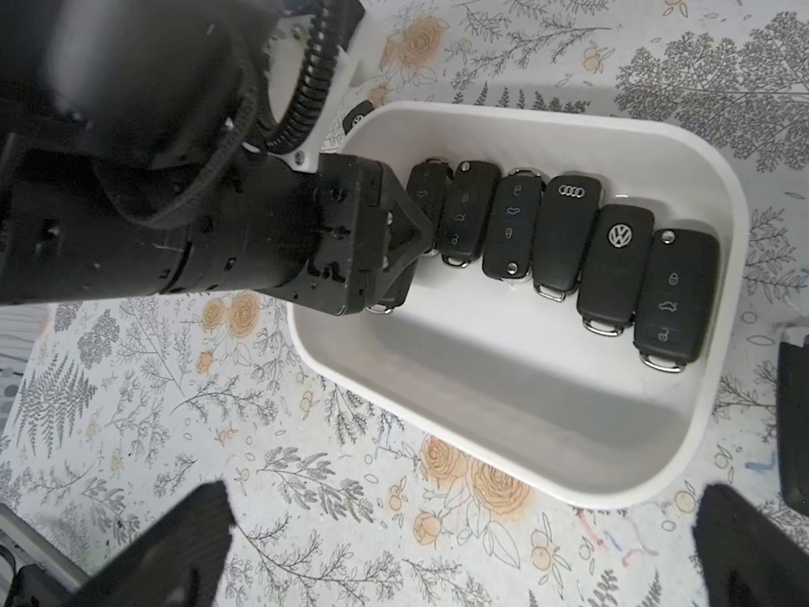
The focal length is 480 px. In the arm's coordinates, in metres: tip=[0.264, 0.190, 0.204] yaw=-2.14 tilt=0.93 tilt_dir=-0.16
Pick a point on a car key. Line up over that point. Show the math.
Car key: pixel (681, 263)
Where the gripper would land: (633, 465)
Error right in the image ≈ 0.038 m
Error up in the image ≈ 0.091 m
Image right, in the arm's axes = (cos(yaw), sin(yaw)) = (cos(-2.14), sin(-2.14)) = (-0.539, -0.842)
Image up, in the arm's axes = (-sin(yaw), cos(yaw)) = (0.842, -0.539)
Move = error right × image right + error up × image up = 0.038 × (-0.539, -0.842) + 0.091 × (0.842, -0.539) = (0.056, -0.081) m
New position = tip + move = (0.264, 0.190) + (0.056, -0.081) = (0.320, 0.109) m
Length of the move = √(0.056² + (-0.081)²) = 0.098 m
Lined up before the move (within 0.02 m)? 0.098 ≥ 0.02, so no
